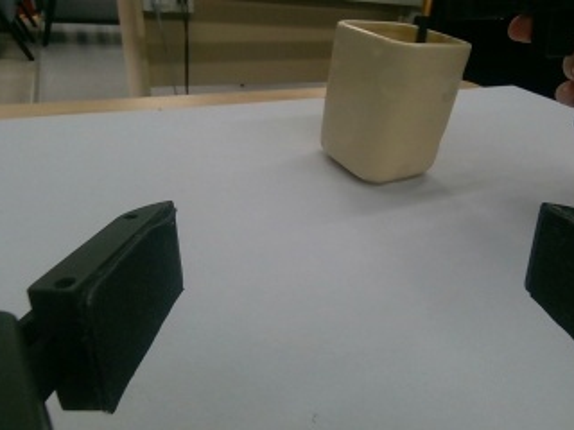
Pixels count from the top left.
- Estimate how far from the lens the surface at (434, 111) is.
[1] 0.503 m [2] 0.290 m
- 2
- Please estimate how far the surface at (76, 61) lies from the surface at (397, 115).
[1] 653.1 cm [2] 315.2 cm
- 2
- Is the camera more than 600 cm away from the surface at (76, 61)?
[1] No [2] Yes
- 1
